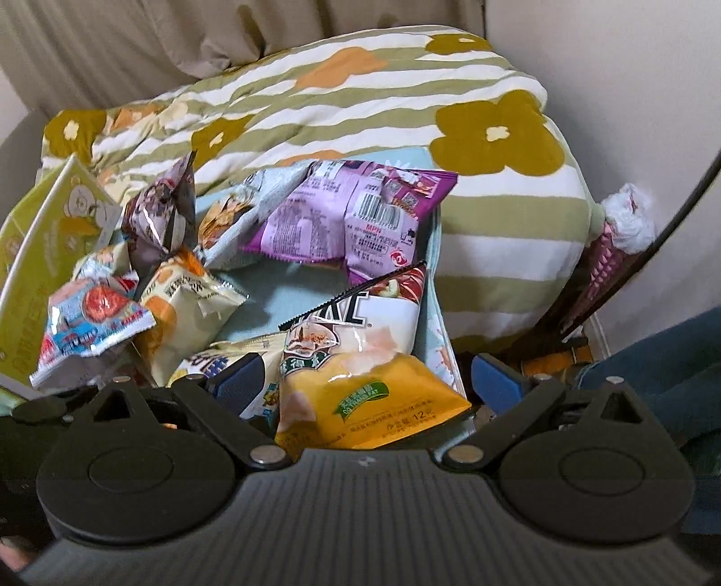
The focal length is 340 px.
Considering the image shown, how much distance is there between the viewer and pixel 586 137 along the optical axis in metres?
0.676

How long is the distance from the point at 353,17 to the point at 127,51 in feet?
3.249

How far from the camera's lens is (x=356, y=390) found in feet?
0.460

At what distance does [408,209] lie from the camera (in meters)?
0.218

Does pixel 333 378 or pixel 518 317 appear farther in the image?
pixel 518 317

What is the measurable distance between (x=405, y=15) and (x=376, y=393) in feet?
4.576

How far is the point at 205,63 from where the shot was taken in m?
0.988

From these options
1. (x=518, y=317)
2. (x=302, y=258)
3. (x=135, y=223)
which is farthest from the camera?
(x=518, y=317)

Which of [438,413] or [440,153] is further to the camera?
[440,153]

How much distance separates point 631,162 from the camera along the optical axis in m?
0.529

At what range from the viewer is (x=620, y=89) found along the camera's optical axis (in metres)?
0.473

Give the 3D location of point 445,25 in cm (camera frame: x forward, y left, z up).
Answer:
(104.2, -32.3, 102.7)

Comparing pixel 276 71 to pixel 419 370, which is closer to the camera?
pixel 419 370

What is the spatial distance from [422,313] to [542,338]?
845mm

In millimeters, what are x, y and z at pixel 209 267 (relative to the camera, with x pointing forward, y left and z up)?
(235, 118, 9)

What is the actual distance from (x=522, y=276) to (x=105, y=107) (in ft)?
6.000

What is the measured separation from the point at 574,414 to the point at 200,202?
40.8 centimetres

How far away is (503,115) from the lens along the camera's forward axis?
58.4cm

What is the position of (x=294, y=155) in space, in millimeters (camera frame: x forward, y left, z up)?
(667, 151, 263)

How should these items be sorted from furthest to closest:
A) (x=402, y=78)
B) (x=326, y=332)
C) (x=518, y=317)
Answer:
(x=402, y=78) → (x=518, y=317) → (x=326, y=332)

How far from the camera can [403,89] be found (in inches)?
28.22

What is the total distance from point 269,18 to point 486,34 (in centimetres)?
84.8

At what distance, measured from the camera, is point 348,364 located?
0.483 feet
